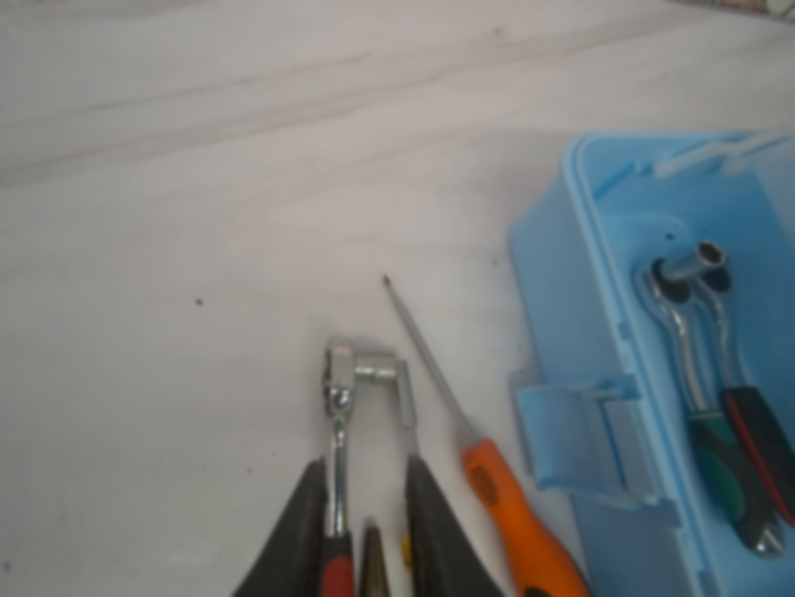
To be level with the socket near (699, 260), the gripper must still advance 11.2 centimetres.
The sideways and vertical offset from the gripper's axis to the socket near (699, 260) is 19.0 centimetres to the right and 1.7 centimetres up.
